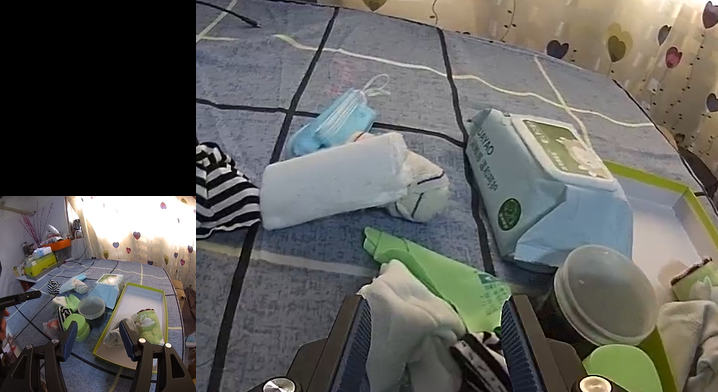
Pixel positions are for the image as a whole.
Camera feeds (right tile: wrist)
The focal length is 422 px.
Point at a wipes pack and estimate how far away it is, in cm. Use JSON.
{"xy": [538, 180], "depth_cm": 28.4}
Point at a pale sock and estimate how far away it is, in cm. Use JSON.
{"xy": [414, 344], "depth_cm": 18.8}
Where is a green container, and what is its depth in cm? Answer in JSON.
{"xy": [624, 371], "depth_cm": 18.7}
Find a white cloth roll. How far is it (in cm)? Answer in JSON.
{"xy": [332, 186], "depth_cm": 26.1}
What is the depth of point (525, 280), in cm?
29.3
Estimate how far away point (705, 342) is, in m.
0.229
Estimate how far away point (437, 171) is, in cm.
29.5
